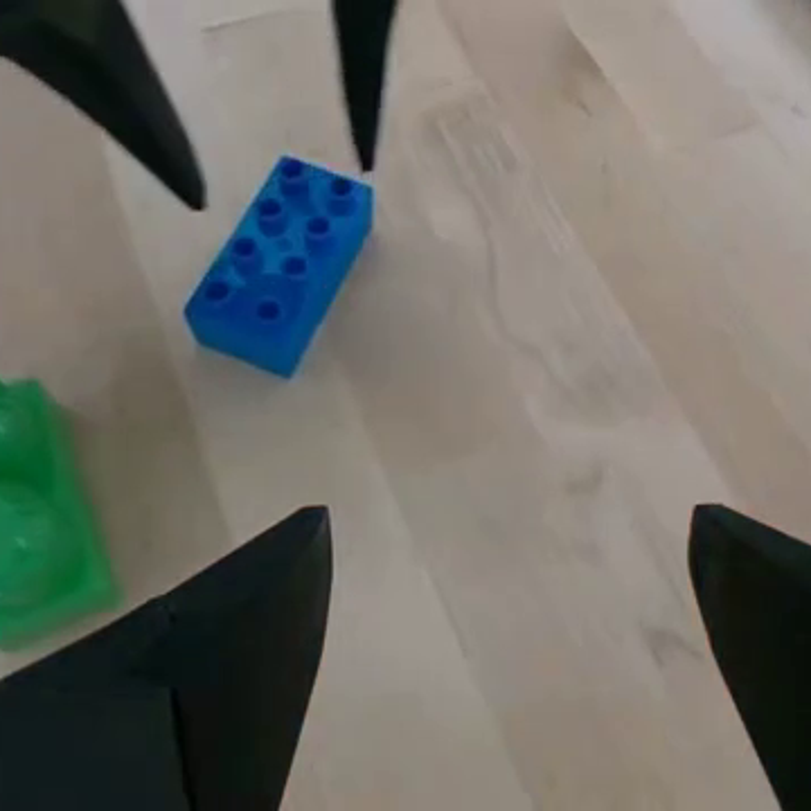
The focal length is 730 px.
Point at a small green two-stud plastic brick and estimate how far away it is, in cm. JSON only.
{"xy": [16, 562], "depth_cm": 15.6}
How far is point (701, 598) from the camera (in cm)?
10.2
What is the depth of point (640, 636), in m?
0.195
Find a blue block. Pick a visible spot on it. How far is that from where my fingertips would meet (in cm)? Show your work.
Where the fingertips would meet: pixel (506, 536), depth ≈ 10.9 cm
Blue block: pixel (262, 300), depth ≈ 20.3 cm
Forward = object depth − fingertip depth = 20.3 − 10.9 = 9.4 cm
Right of the fingertips ≈ -5.9 cm
Down from the fingertips ≈ -5.0 cm
Total distance = √(forward² + right² + down²) = √(9.4² + (-5.9)² + (-5.0)²) = 12.2 cm
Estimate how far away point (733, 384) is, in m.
0.229
